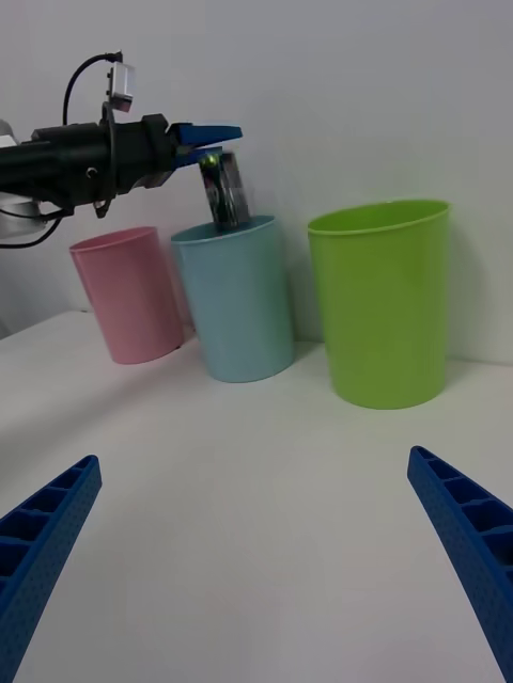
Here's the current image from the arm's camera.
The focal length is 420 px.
If I'm looking through this camera, how far away is the light blue bin at (238, 304) (millimetres)? 541 mm
If I'm looking through this camera, how far away is point (237, 535) (millimetres)? 375 mm
If I'm looking through this camera, how far away is the aluminum can at (222, 191) (millimetres)? 540 mm
If I'm looking through this camera, how far away is point (280, 48) (millimetres)? 496 mm
If I'm looking through this camera, how far away is point (172, 415) (millimetres)? 570 mm
If I'm looking through this camera, how far away is point (412, 523) (millimetres)? 349 mm
Estimate how far from the lens point (320, 164) is. (in millimetres) 542 mm
How far does the camera sit from point (424, 552) (millimetres)? 324 mm
